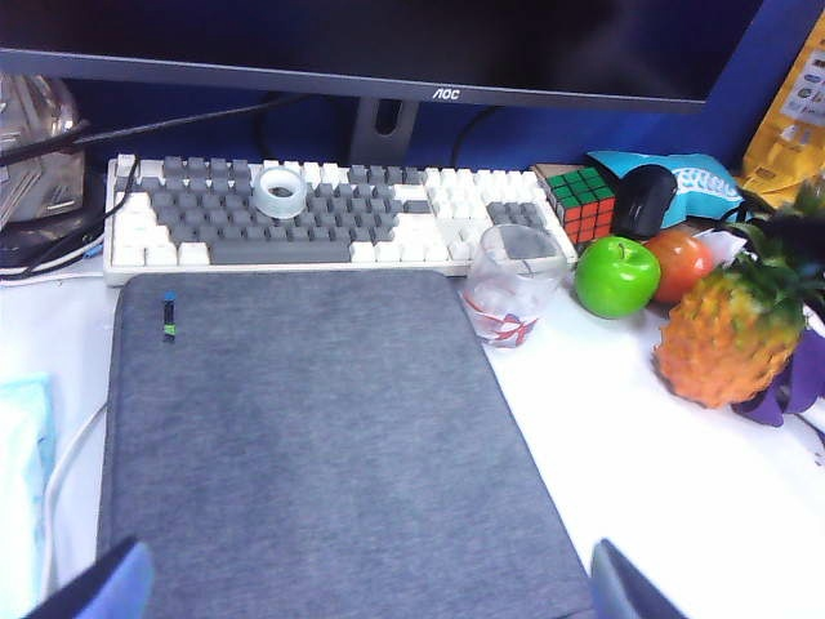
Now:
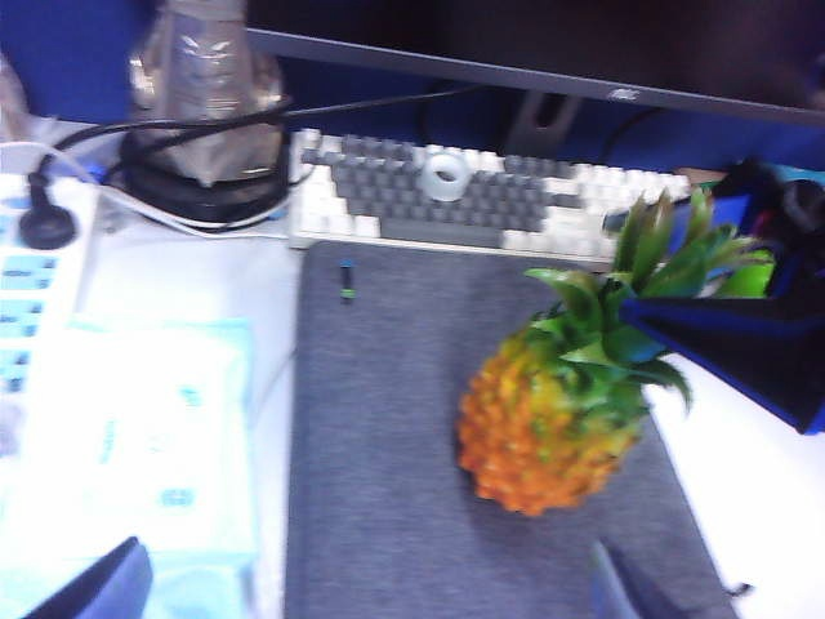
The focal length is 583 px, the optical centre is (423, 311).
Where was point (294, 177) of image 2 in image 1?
[107, 208]
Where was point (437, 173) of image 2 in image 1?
[272, 190]
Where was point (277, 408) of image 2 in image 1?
[88, 470]
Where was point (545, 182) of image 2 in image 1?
[392, 190]
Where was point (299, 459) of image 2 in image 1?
[107, 527]
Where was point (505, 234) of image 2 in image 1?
[353, 246]
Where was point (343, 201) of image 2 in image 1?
[164, 229]
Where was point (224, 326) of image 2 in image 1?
[13, 386]
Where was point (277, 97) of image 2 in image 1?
[69, 123]
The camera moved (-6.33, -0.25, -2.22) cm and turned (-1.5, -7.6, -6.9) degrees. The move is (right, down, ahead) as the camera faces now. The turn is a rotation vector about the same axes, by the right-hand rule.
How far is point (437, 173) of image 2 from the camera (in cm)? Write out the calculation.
Match in image 1: (272, 190)
Lens distortion: small
Corrected for the turn = (272, 190) rotated by (1.5, 7.6, 6.9) degrees = (368, 165)
Parallax in x = 368 − 437 = -69 px
Pixels from centre = 368 − 423 = -55 px
Depth = (focal length × move right − pixels from centre × move ahead) ÷ parallax = (583 × (-6.33) − (-55) × (-2.22)) ÷ (-69) = (-3690.39 − 122.1) ÷ (-69) = -3812.49 ÷ (-69) = 55.3 cm
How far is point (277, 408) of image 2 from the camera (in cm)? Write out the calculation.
Match in image 1: (88, 470)
Lens distortion: small
Corrected for the turn = (88, 470) rotated by (1.5, 7.6, 6.9) degrees = (171, 410)
Parallax in x = 171 − 277 = -106 px
Pixels from centre = 171 − 423 = -252 px
Depth = (focal length × move right − pixels from centre × move ahead) ÷ parallax = (583 × (-6.33) − (-252) × (-2.22)) ÷ (-106) = (-3690.39 − 559.44) ÷ (-106) = -4249.83 ÷ (-106) = 40.1 cm
